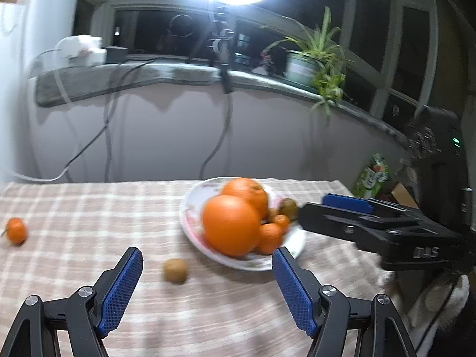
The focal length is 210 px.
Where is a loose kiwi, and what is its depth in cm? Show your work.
Location: (175, 270)
Endpoints: (162, 271), (188, 271)
Size in pixels = 188 - 162 = 26 px
Physical size: about 2.8 cm
Distance from the camera = focal length * physical size / size in pixels = 210 * 2.8 / 26 = 22.6 cm
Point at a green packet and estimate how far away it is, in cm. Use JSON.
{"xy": [372, 177], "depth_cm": 66.9}
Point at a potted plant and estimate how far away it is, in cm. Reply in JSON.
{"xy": [312, 60], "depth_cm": 44.7}
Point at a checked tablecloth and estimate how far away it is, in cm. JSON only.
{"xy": [78, 207], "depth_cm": 27.8}
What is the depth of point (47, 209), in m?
0.258
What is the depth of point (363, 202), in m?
0.169
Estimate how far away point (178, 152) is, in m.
0.510
